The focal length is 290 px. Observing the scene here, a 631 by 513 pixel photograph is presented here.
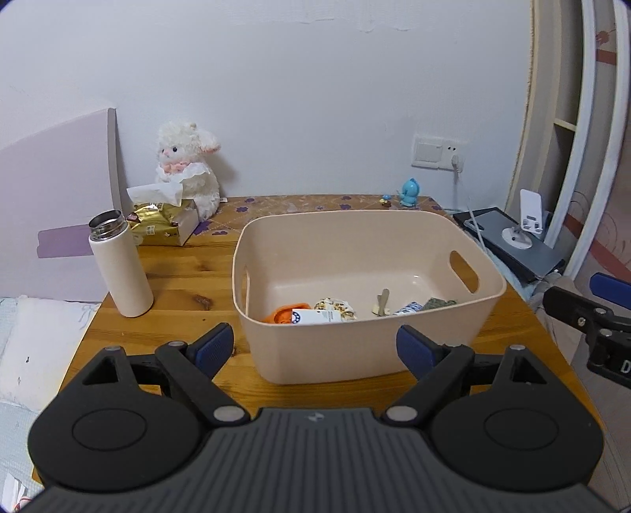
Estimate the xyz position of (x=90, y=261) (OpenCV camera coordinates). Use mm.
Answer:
(-632, 11, 652)

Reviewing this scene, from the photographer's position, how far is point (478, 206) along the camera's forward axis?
83.6cm

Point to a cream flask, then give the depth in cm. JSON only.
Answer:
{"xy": [120, 268], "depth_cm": 33.2}

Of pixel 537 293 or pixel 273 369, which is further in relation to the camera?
pixel 537 293

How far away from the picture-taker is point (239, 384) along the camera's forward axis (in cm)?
30.5

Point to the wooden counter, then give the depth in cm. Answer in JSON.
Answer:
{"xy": [177, 276], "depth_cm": 46.4}

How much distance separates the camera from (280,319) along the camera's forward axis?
0.364m

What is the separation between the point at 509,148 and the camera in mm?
728

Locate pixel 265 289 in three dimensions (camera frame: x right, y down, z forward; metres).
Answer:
(-0.073, 0.046, 0.427)

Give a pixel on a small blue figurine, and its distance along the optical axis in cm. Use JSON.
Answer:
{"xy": [410, 192], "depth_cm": 69.8}

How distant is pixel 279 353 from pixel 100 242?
0.266 m

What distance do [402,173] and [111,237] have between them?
2.279 ft

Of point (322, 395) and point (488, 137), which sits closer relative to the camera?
point (322, 395)

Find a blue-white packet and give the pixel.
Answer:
(410, 308)

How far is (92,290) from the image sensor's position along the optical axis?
0.691 metres

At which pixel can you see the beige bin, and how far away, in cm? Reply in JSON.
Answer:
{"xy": [355, 355], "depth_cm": 26.7}

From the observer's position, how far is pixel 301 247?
1.379 feet

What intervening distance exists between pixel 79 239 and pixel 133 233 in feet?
1.003

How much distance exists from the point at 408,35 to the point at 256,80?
1.272 feet

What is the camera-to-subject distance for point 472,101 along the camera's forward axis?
0.642 meters

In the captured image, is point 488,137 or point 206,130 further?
point 488,137

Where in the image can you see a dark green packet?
(438,304)

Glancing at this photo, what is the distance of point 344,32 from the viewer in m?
0.532
